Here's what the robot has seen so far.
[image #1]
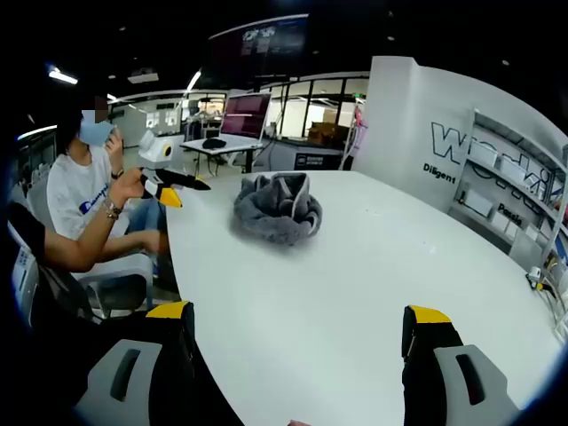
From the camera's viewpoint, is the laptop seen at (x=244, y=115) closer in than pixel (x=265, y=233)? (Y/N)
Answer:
N
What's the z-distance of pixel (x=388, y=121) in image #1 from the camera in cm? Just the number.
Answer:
223
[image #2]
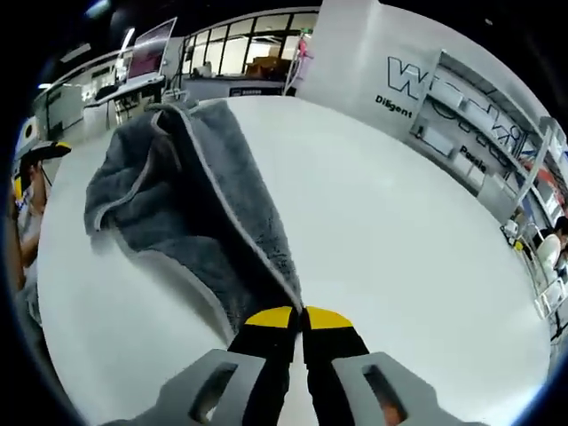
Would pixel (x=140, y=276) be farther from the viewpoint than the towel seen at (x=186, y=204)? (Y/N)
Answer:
N
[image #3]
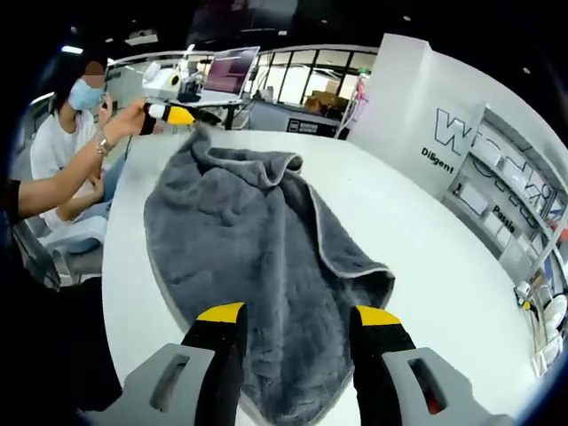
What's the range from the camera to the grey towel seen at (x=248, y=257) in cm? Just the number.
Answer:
22
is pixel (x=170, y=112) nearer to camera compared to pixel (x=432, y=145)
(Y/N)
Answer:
Y
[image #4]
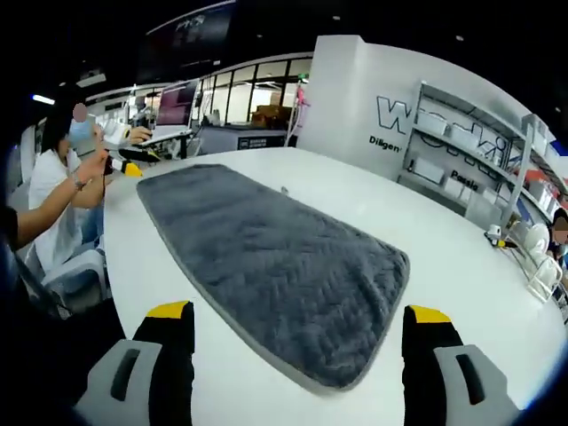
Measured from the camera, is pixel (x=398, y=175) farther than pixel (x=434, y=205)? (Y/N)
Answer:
Y
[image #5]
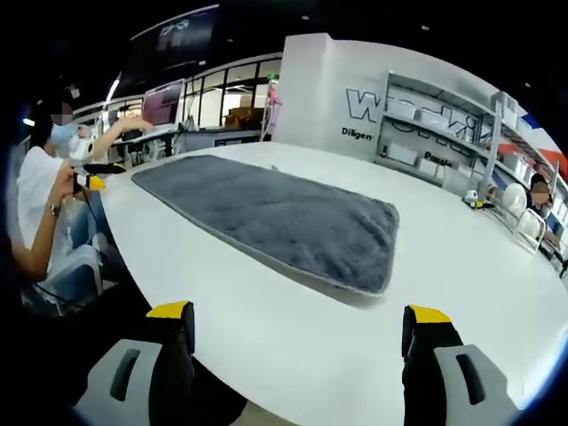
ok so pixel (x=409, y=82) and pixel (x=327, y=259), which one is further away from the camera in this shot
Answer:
pixel (x=409, y=82)
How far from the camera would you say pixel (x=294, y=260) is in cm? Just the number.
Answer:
21
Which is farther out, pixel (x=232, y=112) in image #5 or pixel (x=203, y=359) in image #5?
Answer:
pixel (x=232, y=112) in image #5
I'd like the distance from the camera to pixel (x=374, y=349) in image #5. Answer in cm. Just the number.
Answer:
12
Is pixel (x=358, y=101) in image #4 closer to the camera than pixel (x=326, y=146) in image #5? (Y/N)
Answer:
Y
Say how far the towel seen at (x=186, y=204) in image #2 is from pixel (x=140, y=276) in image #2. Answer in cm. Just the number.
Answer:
8
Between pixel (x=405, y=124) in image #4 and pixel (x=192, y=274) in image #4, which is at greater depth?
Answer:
pixel (x=405, y=124) in image #4
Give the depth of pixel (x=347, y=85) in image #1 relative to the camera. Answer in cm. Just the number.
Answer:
320
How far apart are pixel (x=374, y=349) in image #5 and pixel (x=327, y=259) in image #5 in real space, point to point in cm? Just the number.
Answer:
12
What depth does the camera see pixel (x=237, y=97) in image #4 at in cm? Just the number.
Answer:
420
